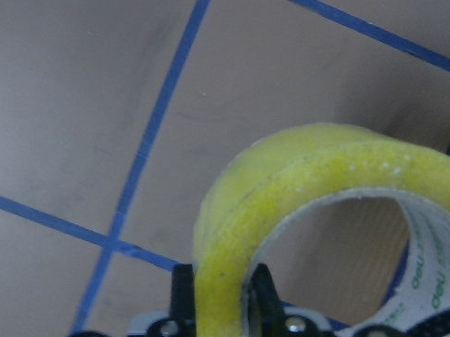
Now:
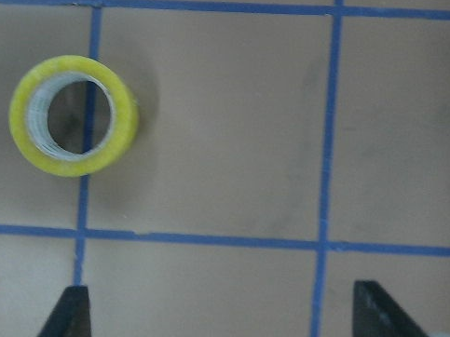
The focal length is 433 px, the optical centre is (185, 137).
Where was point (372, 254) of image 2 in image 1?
[165, 269]
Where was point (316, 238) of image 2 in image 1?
[106, 232]
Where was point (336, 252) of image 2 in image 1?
[124, 256]
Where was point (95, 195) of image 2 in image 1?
out of view
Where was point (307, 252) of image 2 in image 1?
[92, 246]
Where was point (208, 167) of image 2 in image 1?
out of view
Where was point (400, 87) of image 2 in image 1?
[261, 84]
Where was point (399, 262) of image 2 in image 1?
hidden
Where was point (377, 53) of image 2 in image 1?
[248, 34]
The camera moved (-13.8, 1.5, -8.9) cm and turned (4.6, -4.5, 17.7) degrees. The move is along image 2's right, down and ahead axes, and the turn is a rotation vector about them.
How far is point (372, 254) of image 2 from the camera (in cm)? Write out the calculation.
In image 1: (165, 269)
Lens distortion: small
With the camera's turn undone = (165, 269) rotated by (-4.6, 4.5, -17.7) degrees = (246, 303)
Disparity in x = 246 − 372 = -126 px
Pixels from centre = 246 − 185 = 61 px
Depth = (focal length × move right − pixels from centre × move ahead) ÷ disparity = (433 × (-13.8) − 61 × (-8.9)) ÷ (-126) = (-5975.4 − (-542.9)) ÷ (-126) = -5432.5 ÷ (-126) = 43.1 cm
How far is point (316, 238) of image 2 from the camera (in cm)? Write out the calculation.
In image 1: (106, 232)
Lens distortion: small
With the camera's turn undone = (106, 232) rotated by (-4.6, 4.5, -17.7) degrees = (177, 282)
Disparity in x = 177 − 316 = -139 px
Pixels from centre = 177 − 185 = -8 px
Depth = (focal length × move right − pixels from centre × move ahead) ÷ disparity = (433 × (-13.8) − (-8) × (-8.9)) ÷ (-139) = (-5975.4 − 71.2) ÷ (-139) = -6046.6 ÷ (-139) = 43.5 cm
